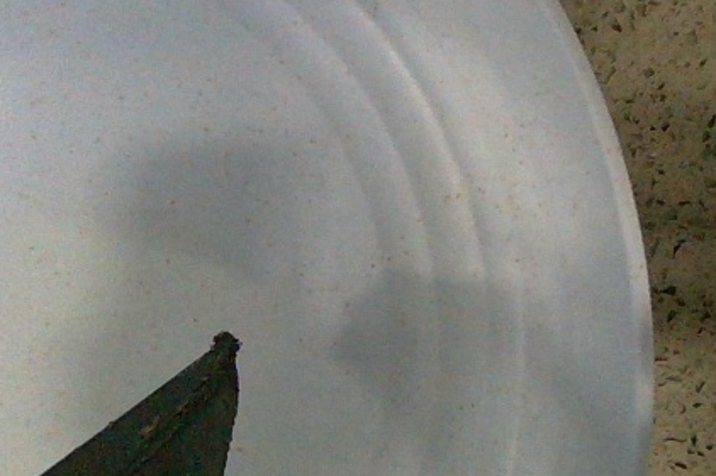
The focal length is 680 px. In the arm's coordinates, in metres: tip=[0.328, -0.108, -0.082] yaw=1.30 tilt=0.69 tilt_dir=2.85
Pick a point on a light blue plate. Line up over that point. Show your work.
Light blue plate: at (221, 173)
Spot straight below the gripper: (507, 365)
Gap right in the picture: about -0.049 m
Gap up in the picture: about 0.032 m
Picture right, in the arm's axes = (cos(yaw), sin(yaw)) = (cos(1.30), sin(1.30)) = (0.267, 0.964)
Picture up, in the arm's axes = (-sin(yaw), cos(yaw)) = (-0.964, 0.267)
Move = gap right * picture right + gap up * picture up = -0.049 * (0.267, 0.964) + 0.032 * (-0.964, 0.267) = (-0.044, -0.039) m
New position = tip + move = (0.328, -0.108) + (-0.044, -0.039) = (0.284, -0.147) m
Length of the move = sqrt((-0.044)^2 + (-0.039)^2) = 0.059 m
Lined up before moving (within 0.02 m)? 0.059 >= 0.02, so no
